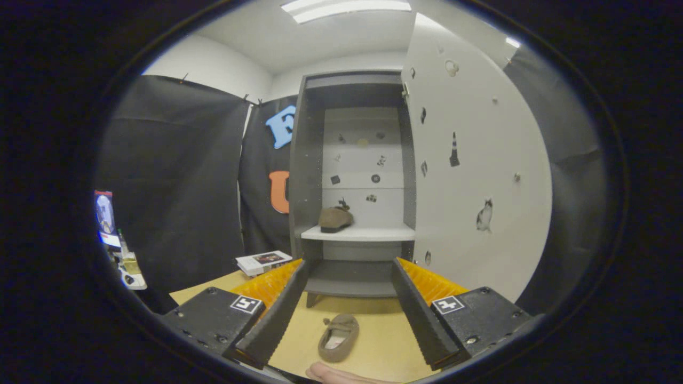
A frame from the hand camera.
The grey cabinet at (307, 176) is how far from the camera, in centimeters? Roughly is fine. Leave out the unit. 56
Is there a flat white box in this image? Yes
